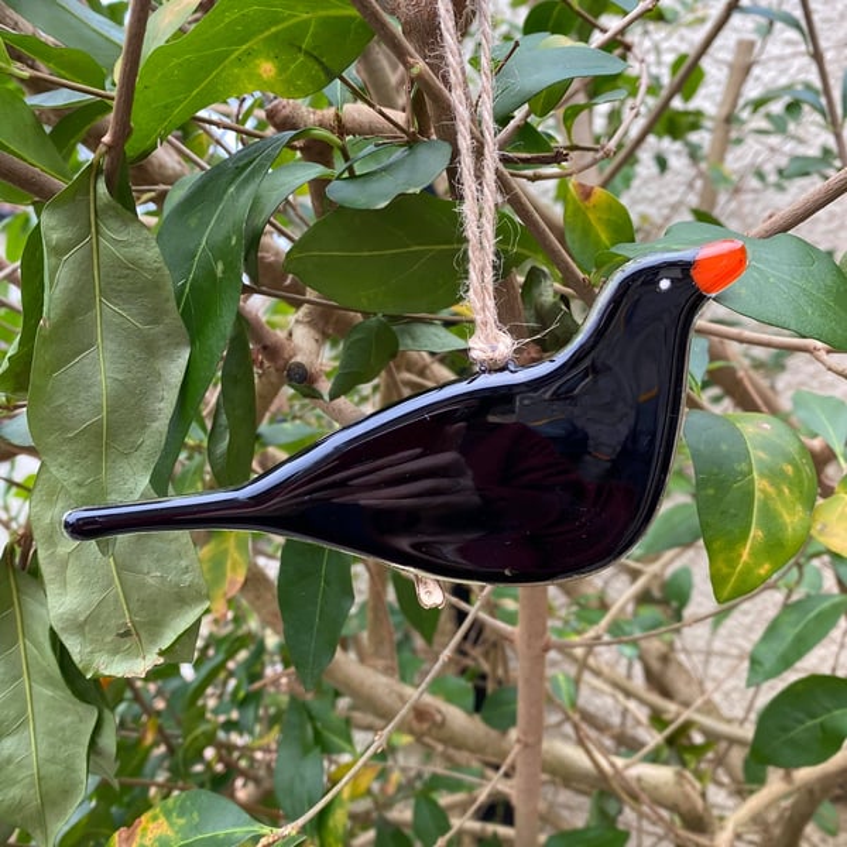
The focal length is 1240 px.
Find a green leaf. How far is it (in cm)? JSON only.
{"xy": [211, 271], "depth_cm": 23.6}
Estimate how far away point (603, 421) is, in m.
0.21
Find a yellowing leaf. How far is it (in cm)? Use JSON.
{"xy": [750, 496], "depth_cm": 26.4}
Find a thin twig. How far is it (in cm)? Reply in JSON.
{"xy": [383, 733], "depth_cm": 27.8}
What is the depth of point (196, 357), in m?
0.23
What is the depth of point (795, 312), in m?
0.22
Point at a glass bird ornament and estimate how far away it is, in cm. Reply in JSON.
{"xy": [494, 449], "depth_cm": 20.7}
